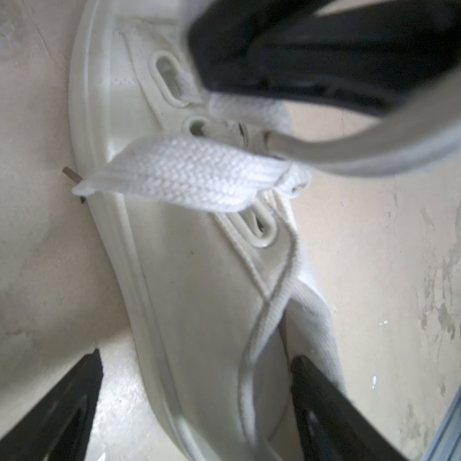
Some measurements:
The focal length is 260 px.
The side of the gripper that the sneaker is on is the right.
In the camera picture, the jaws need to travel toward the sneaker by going up.
